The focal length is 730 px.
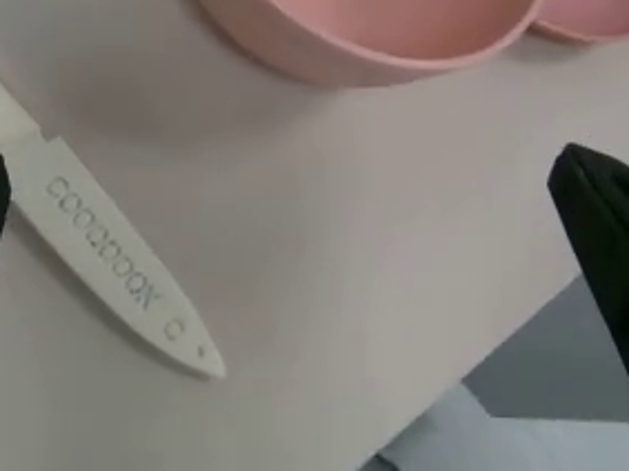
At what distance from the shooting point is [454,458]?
1128 millimetres

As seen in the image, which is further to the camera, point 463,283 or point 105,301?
point 463,283

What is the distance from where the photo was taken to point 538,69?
0.366m

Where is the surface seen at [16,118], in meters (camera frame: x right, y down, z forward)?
(-0.102, -0.040, 0.238)

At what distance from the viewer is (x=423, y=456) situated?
110.4cm

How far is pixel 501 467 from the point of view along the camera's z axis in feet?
3.816

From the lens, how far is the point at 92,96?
26.1 cm

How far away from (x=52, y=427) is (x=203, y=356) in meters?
0.055

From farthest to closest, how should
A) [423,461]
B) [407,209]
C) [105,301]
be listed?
[423,461] → [407,209] → [105,301]

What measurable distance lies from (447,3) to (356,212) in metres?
0.090

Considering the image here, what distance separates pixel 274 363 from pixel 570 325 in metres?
0.679

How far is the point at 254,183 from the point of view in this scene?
28.1 centimetres

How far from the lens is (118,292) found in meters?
0.241

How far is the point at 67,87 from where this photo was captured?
25.8cm

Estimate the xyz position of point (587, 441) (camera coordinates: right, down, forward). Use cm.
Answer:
(44.0, 33.4, 124.9)

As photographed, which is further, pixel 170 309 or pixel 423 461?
pixel 423 461

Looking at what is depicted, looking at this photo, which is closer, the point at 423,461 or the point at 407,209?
the point at 407,209

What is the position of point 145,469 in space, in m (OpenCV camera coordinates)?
(-0.056, 0.077, 0.236)

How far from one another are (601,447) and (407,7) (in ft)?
3.718

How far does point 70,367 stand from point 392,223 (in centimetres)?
14.0

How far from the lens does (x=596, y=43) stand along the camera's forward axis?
39.1 cm

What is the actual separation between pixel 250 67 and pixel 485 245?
0.125m

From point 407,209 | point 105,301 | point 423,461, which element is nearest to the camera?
point 105,301
